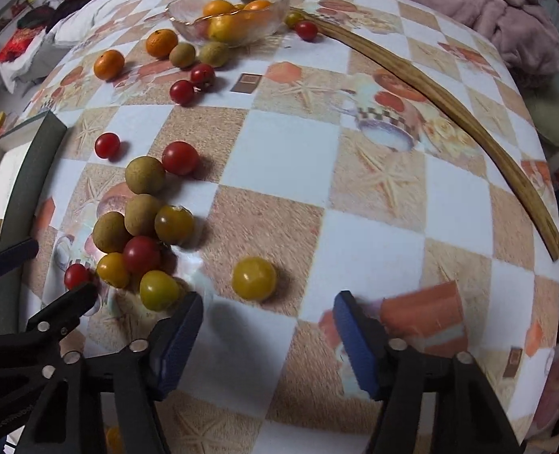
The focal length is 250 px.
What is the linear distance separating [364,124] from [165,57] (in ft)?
0.704

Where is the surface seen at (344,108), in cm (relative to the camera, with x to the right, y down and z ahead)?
(4.9, -8.7, 16.4)

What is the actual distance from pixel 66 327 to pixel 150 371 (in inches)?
2.79

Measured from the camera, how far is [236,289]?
11.7 centimetres

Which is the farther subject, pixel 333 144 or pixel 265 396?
pixel 333 144

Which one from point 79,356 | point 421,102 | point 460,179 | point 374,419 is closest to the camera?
point 79,356

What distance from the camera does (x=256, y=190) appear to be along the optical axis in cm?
14.6

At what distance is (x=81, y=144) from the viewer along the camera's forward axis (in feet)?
0.553

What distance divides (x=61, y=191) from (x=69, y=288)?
0.100m

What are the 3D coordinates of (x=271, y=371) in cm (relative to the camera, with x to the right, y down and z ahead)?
(-0.4, 7.7, 11.6)

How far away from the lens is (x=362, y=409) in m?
0.107

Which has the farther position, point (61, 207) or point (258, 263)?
point (61, 207)

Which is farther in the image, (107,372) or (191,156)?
(191,156)

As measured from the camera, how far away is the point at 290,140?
0.512ft

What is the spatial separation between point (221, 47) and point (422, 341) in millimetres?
259

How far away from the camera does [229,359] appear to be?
11.8 centimetres

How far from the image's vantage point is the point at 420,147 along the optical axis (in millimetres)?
153

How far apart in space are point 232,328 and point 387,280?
89mm

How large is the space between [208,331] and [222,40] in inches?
9.00

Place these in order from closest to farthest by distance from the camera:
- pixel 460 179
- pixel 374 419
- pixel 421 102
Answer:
pixel 374 419 → pixel 460 179 → pixel 421 102

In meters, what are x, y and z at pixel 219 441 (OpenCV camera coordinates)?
(-0.033, 0.126, 0.102)

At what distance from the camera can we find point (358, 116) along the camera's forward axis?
161mm

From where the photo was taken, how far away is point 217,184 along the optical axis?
148 millimetres
